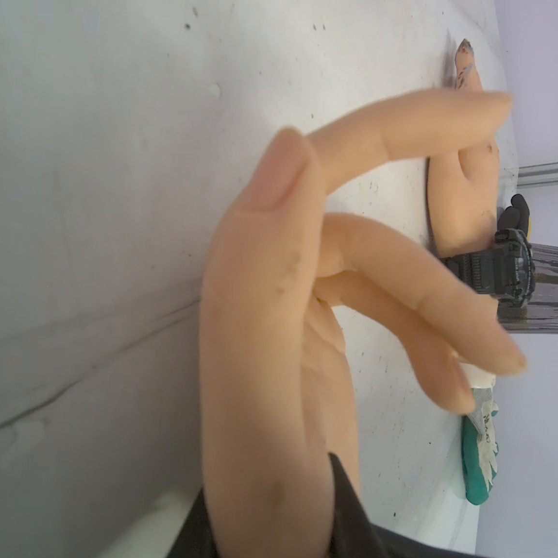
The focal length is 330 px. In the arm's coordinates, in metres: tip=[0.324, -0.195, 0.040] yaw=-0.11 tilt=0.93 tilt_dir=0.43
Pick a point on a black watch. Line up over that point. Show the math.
Black watch: pixel (498, 272)
Going straight down, the gripper lands at: (224, 443)
Gap right in the picture ≈ 0.200 m
Gap up in the picture ≈ 0.054 m
Picture right, in the arm's axes = (cos(yaw), sin(yaw)) = (cos(-0.11), sin(-0.11)) = (0.994, -0.110)
Picture up, in the arm's axes = (-sin(yaw), cos(yaw)) = (0.110, 0.994)
Move = gap right × picture right + gap up × picture up = 0.200 × (0.994, -0.110) + 0.054 × (0.110, 0.994) = (0.205, 0.032) m
New position = tip + move = (0.324, -0.195) + (0.205, 0.032) = (0.529, -0.163) m
Distance to move = √(0.205² + 0.032²) = 0.207 m
Lined up already (within 0.02 m)? 0.207 ≥ 0.02, so no
